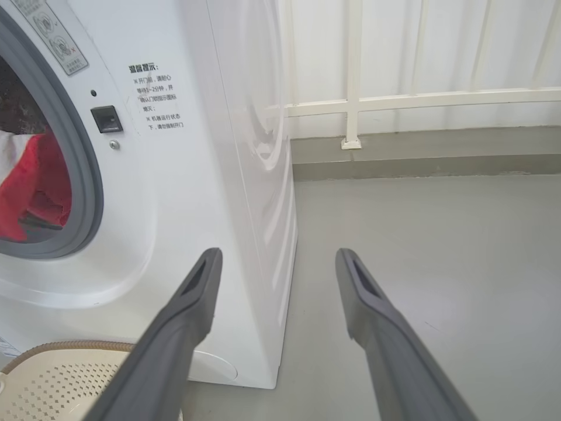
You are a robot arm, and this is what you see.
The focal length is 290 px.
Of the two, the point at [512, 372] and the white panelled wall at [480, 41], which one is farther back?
the white panelled wall at [480, 41]
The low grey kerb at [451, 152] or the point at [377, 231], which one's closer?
the point at [377, 231]
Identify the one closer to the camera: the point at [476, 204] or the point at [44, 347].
the point at [44, 347]
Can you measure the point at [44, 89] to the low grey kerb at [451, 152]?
109.3 cm
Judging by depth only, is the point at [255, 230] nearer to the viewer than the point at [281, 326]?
yes
